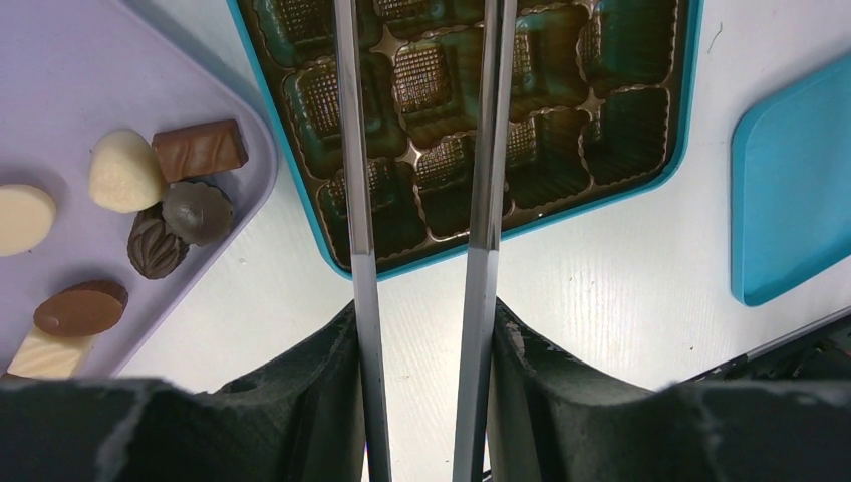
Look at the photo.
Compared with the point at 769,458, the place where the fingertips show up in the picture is higher.
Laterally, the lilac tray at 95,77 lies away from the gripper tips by 134 mm to the left.
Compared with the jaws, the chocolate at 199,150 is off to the left.
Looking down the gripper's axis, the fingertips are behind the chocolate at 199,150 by 67 mm.
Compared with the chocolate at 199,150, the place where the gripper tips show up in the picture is lower.
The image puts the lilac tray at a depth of 174 mm.
